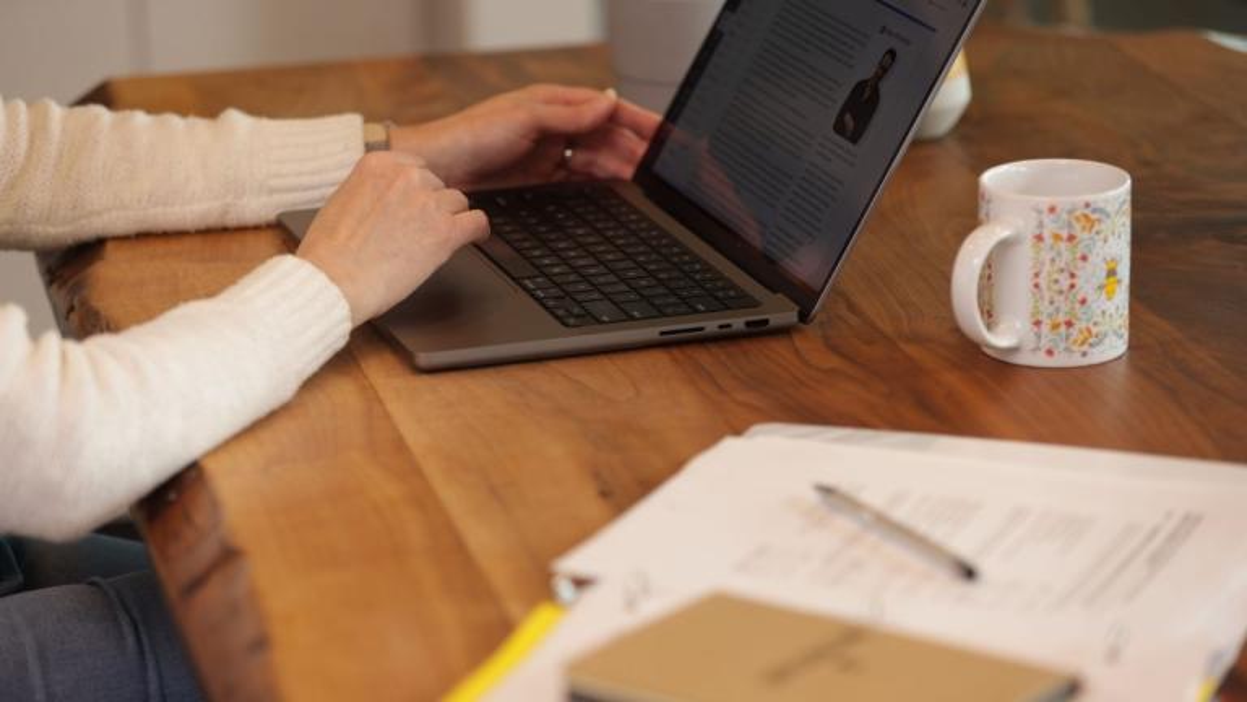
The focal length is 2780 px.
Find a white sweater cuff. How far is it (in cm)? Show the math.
Pixel: (294, 312)
Edge pixels: (258, 268), (330, 356)
Span in pixels = √((330 − 258)² + (356 − 268)²) = 114 px
True span ≈ 5.9 cm
Depth = focal length × true span / span in pixels = 2780 × 5.9 / 114 = 143.9 cm
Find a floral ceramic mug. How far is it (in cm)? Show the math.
Pixel: (1048, 265)
Edge pixels: (1033, 364), (1064, 160)
Span in pixels = √((1064 − 1033)² + (364 − 160)²) = 206 px
True span ≈ 10.8 cm
Depth = focal length × true span / span in pixels = 2780 × 10.8 / 206 = 145.7 cm
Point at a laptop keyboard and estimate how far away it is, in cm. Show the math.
Pixel: (599, 257)
Edge pixels: (473, 205), (755, 306)
Span in pixels = √((755 − 473)² + (306 − 205)²) = 300 px
True span ≈ 17.5 cm
Depth = focal length × true span / span in pixels = 2780 × 17.5 / 300 = 162.2 cm
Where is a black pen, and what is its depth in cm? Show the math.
Pixel: (897, 532)
Edge pixels: (814, 486), (978, 576)
Span in pixels = √((978 − 814)² + (576 − 486)²) = 187 px
True span ≈ 8.3 cm
Depth = focal length × true span / span in pixels = 2780 × 8.3 / 187 = 123.4 cm
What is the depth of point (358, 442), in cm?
138.8
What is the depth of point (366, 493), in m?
1.328
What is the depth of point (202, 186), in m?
1.745
